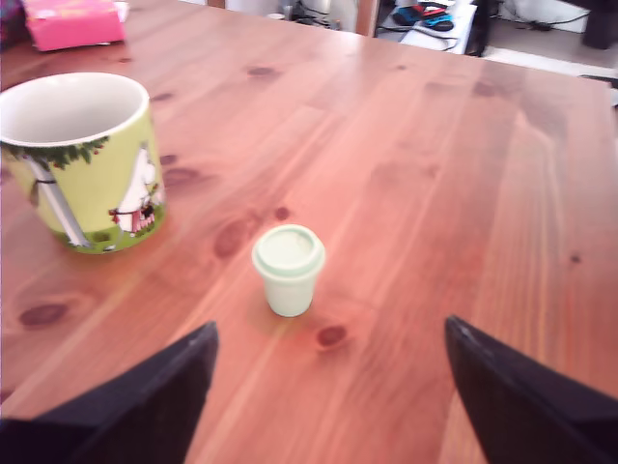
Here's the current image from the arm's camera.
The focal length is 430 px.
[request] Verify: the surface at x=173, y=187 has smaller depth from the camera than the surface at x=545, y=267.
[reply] Nope.
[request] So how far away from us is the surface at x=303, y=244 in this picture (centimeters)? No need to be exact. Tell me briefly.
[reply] About 22 cm from the camera.
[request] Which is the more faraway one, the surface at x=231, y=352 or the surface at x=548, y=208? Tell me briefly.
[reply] Looks like the surface at x=548, y=208.
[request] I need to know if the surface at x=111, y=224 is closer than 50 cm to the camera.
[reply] Yep.
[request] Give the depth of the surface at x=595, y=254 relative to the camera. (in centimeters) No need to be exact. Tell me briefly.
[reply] About 28 cm from the camera.
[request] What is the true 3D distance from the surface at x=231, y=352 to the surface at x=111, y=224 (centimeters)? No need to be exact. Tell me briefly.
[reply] About 10 cm apart.
